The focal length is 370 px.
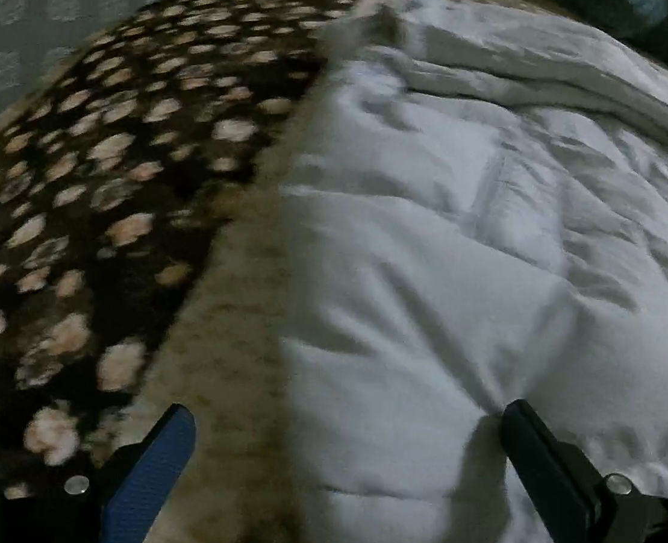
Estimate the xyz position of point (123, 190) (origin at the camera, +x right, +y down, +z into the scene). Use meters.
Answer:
(-0.182, -0.074, 0.283)

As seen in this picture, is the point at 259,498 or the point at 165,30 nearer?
the point at 259,498

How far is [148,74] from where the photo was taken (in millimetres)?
402

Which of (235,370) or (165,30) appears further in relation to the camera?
(165,30)

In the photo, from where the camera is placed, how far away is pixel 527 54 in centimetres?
27.2

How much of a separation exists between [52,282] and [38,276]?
0.022 m

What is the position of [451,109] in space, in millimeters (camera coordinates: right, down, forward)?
(92, -131, 269)

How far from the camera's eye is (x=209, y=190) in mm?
277

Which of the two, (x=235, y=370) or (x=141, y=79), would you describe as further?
(x=141, y=79)

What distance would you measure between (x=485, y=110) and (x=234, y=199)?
0.701 feet

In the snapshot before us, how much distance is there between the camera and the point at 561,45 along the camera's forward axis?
260mm

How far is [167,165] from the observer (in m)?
0.299

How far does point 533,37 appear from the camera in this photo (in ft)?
0.868

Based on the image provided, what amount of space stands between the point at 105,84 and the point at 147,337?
0.417m

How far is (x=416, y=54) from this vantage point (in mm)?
284

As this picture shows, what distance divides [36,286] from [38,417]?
0.110 meters

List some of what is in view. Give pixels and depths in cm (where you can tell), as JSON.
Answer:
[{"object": "large pale blue puffy jacket", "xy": [465, 257]}, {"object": "brown spotted blanket", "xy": [62, 233], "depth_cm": 25.6}]

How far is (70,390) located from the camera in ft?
0.576
